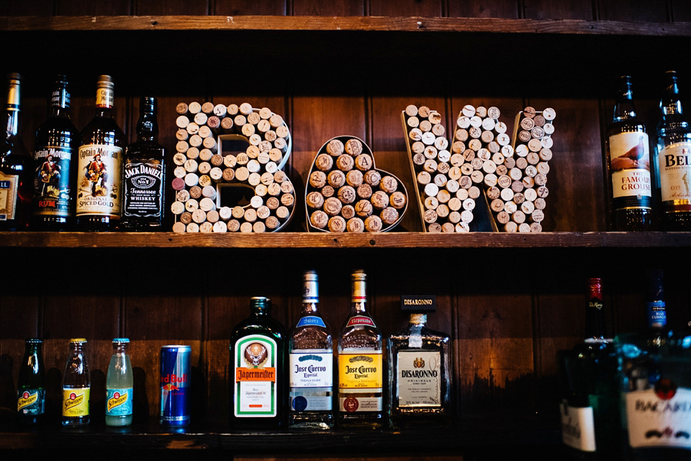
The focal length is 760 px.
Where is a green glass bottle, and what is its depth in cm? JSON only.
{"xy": [258, 370], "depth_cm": 129.6}
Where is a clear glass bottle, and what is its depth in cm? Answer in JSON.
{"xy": [311, 364], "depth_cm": 130.0}
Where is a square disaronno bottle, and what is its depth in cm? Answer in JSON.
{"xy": [419, 369], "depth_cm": 132.7}
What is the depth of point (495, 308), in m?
1.458
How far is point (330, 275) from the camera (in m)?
1.449
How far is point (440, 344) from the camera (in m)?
1.348
